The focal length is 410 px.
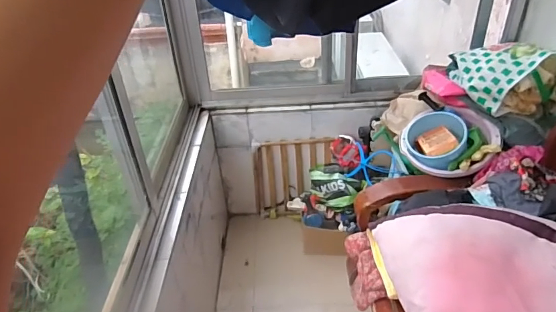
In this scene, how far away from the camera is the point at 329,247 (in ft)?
6.360

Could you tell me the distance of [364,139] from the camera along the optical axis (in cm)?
187.6

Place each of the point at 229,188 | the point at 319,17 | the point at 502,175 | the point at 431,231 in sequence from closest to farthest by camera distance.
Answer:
the point at 319,17
the point at 431,231
the point at 502,175
the point at 229,188

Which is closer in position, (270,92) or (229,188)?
(270,92)

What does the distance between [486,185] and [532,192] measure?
0.470ft

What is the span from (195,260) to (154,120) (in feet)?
3.590

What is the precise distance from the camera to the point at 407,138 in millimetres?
1666

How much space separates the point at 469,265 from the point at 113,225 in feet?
5.126

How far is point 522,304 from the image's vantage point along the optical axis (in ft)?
2.868

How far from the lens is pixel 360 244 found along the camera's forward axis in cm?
155.3

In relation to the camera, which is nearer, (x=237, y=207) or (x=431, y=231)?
(x=431, y=231)

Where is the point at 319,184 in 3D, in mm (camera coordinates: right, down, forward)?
(197, 136, 1953)

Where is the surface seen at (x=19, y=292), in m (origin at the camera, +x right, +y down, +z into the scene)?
(-1.533, 0.813, 2.426)

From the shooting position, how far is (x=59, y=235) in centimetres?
199.7

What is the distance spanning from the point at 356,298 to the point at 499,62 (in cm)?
99.7

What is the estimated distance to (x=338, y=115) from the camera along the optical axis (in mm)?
1893

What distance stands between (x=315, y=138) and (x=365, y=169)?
1.052 feet

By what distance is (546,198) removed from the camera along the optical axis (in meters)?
1.271

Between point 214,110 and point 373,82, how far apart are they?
0.742 meters

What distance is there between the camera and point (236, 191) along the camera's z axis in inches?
87.52

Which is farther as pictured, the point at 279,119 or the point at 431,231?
the point at 279,119

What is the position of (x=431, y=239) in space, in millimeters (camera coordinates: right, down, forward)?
(393, 213, 1045)

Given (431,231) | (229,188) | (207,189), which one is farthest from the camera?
(229,188)
